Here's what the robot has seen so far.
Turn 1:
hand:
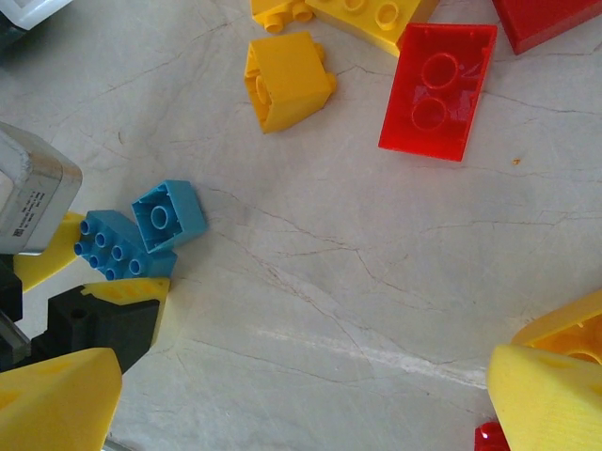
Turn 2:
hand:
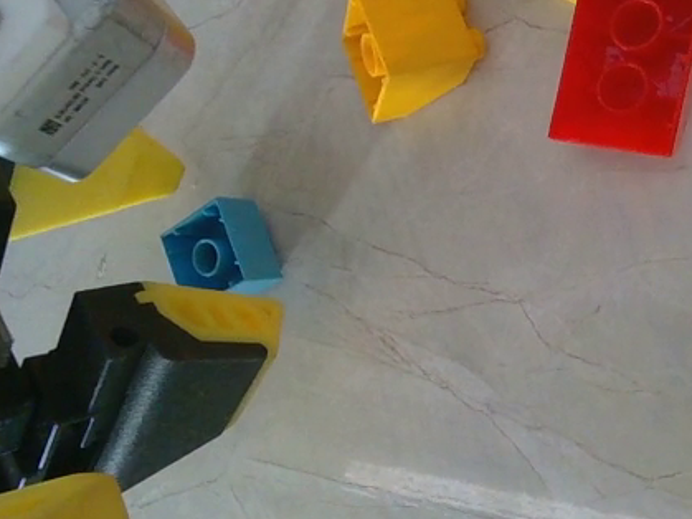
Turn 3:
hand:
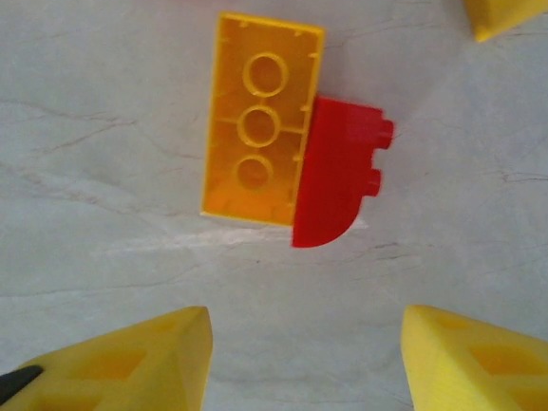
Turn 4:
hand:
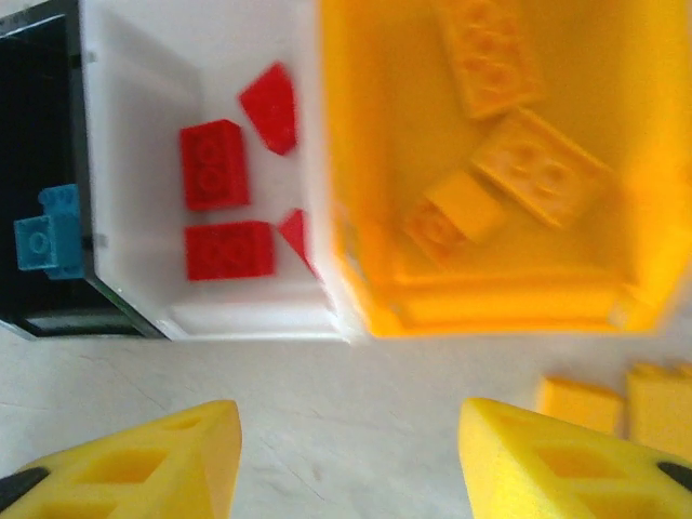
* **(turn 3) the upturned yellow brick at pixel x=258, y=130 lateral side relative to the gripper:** left
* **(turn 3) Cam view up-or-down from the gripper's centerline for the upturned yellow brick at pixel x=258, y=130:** up
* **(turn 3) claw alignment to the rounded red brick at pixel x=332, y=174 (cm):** right by 0.8; up by 2.6
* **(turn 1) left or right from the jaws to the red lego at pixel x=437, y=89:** right
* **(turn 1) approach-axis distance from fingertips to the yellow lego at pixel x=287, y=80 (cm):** 10.5
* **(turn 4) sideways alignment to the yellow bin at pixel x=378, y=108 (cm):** right by 1.7
